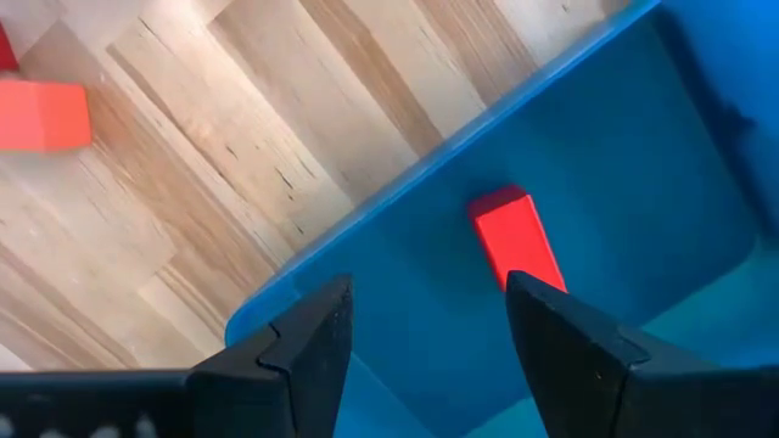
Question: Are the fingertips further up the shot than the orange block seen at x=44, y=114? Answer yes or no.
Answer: No.

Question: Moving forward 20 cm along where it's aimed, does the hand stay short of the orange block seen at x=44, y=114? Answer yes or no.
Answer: no

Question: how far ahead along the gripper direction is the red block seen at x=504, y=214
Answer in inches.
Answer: About 3.3 in.

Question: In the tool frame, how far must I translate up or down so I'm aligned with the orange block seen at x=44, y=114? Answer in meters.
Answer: You'd move 0.039 m up.

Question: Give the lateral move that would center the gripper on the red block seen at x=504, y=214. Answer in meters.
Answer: Should be 0.041 m to the right.

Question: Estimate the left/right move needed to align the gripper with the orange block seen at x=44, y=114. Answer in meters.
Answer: Around 0.169 m to the left.

